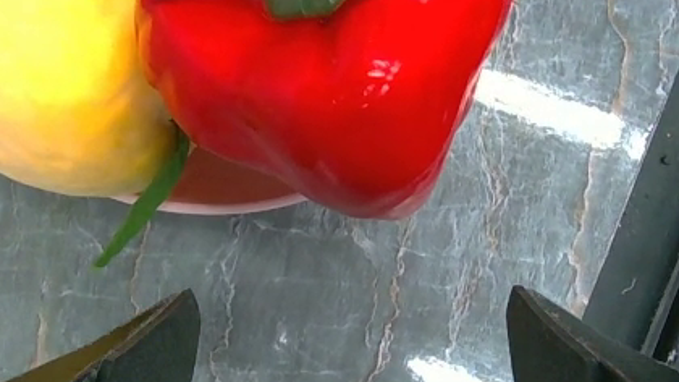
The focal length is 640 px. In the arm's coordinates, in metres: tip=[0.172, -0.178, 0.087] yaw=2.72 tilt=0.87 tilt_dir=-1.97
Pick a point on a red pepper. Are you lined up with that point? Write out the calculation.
Red pepper: at (322, 15)
Spot straight below the gripper: (360, 277)
Offset right in the image: about -0.004 m
Offset up in the image: about 0.057 m
Image right, in the arm's axes = (cos(yaw), sin(yaw)) = (cos(2.72), sin(2.72)) = (-0.912, 0.409)
Image up, in the arm's axes = (-sin(yaw), cos(yaw)) = (-0.409, -0.912)
Move = offset right * image right + offset up * image up = -0.004 * (-0.912, 0.409) + 0.057 * (-0.409, -0.912) = (-0.020, -0.054) m
New position = tip + move = (0.172, -0.178) + (-0.020, -0.054) = (0.152, -0.232) m
Distance to move = sqrt((-0.020)^2 + (-0.054)^2) = 0.058 m
Lined up (within 0.02 m)? 0.058 >= 0.02, so no
